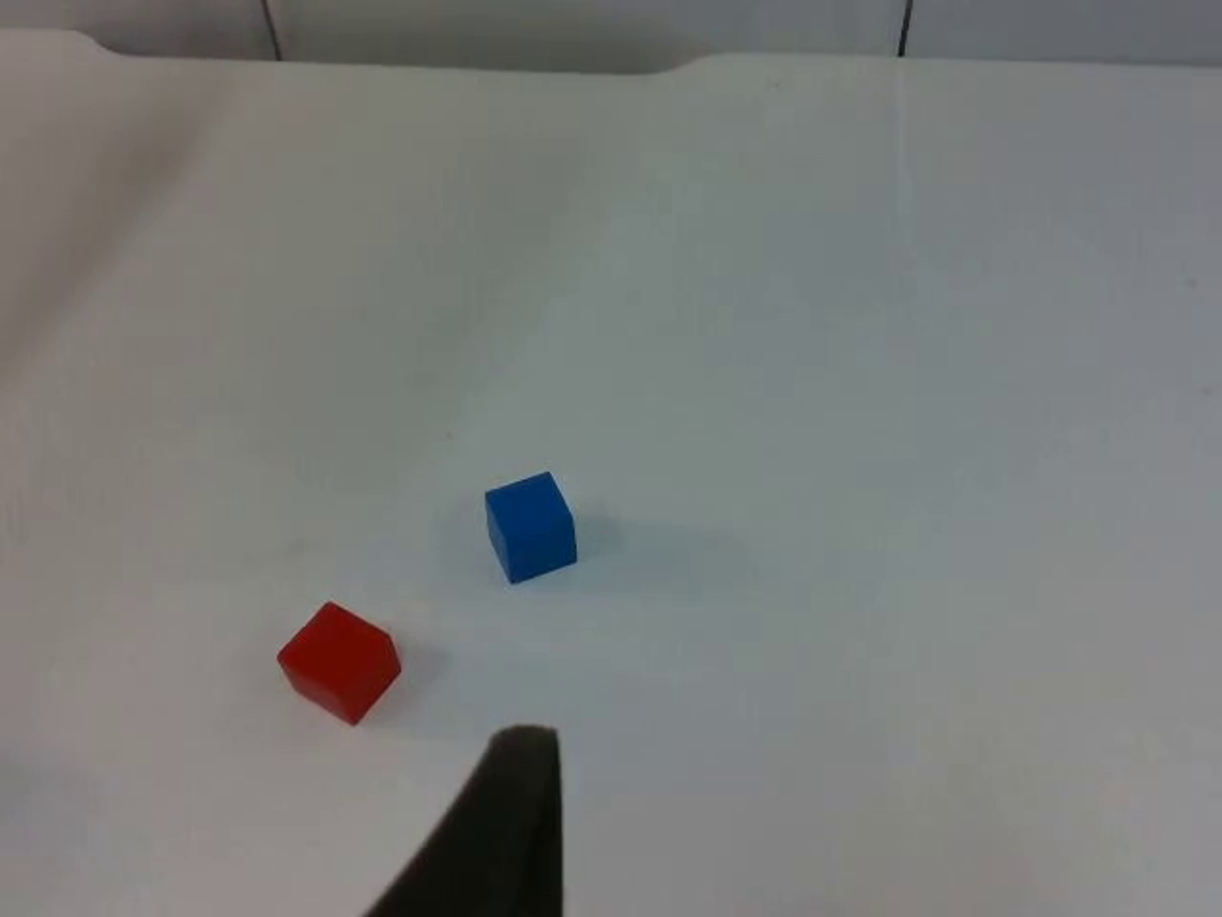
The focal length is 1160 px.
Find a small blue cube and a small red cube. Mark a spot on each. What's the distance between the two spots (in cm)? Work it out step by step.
Small blue cube: at (531, 528), depth ≈ 45.5 cm
Small red cube: at (340, 663), depth ≈ 42.1 cm
Difference in the image plane ≈ 8.2 cm
Depth difference = 45.5 - 42.1 = 3.4 cm
Straight-line distance = √(difference in the image plane² + depth difference²) = √(8.2² + 3.4²) = 8.9 cm
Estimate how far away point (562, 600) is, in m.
0.468
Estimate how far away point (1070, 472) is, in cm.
50.3
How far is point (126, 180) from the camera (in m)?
0.659
